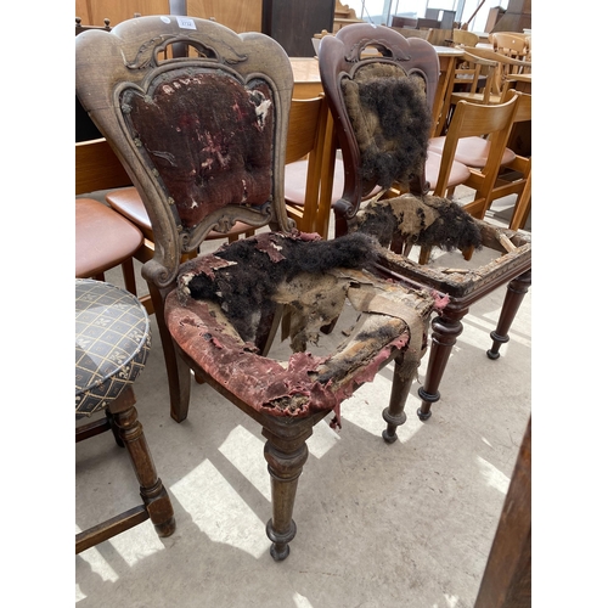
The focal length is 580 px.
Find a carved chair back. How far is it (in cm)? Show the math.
Pixel: (190, 125)
Edges: (148, 18), (229, 228)
Size in the image = √((229 − 148)² + (228 − 18)²) = 225 px
Physical size ≈ 39.7 cm
Distance = focal length × physical size / size in the image = 580 × 39.7 / 225 = 102.3 cm
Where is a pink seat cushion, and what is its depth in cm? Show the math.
Pixel: (141, 217)
Edges: (106, 200), (252, 230)
Size in the image = √((252 − 106)² + (230 − 200)²) = 149 px
Physical size ≈ 34.9 cm
Distance = focal length × physical size / size in the image = 580 × 34.9 / 149 = 135.9 cm
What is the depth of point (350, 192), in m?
1.338
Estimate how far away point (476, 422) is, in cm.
137.0
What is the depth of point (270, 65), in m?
1.103
